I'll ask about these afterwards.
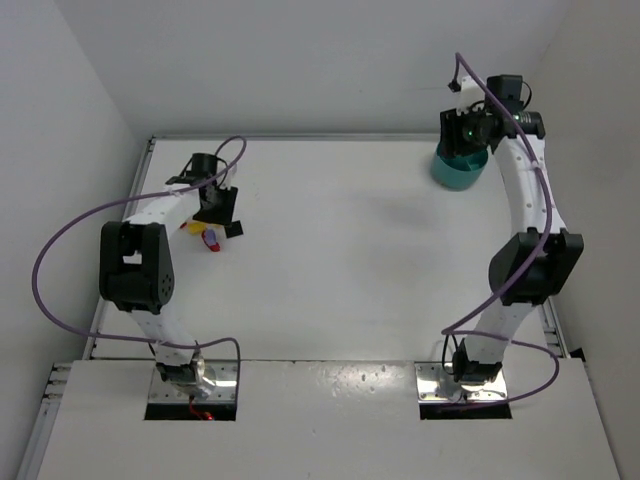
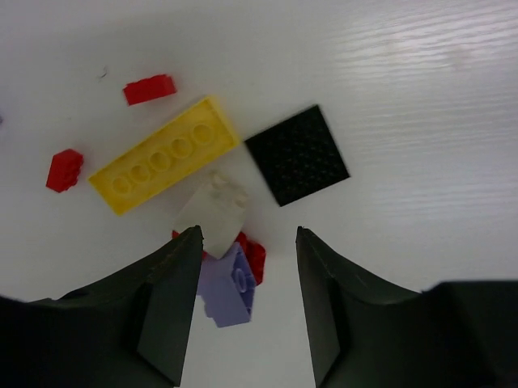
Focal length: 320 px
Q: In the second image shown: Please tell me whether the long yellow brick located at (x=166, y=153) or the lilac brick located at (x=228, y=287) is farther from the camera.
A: the long yellow brick
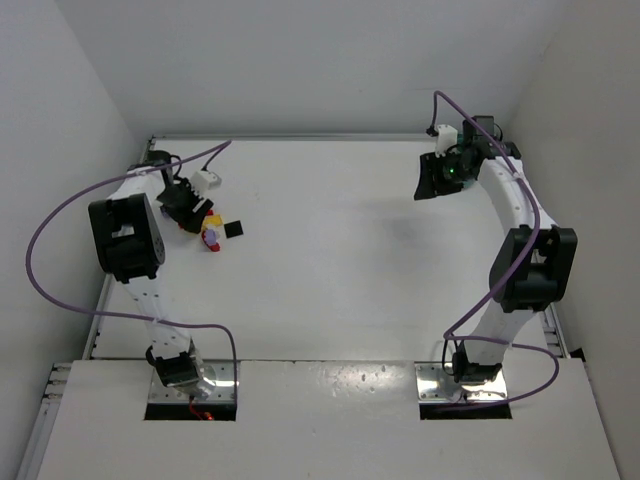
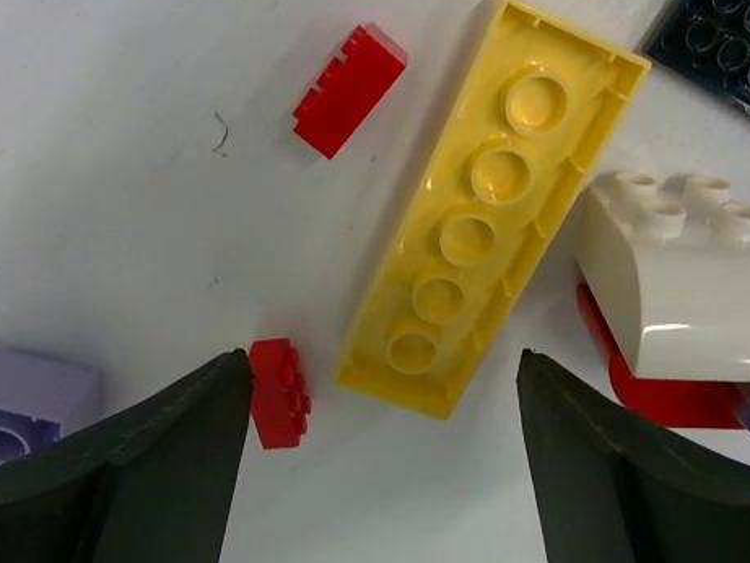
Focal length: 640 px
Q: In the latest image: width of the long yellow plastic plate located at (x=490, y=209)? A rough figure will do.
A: 3 cm
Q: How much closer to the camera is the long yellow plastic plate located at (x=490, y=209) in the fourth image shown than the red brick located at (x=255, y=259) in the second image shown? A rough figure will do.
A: 6 cm
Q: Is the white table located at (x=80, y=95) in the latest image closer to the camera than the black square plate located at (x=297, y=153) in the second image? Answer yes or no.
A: yes
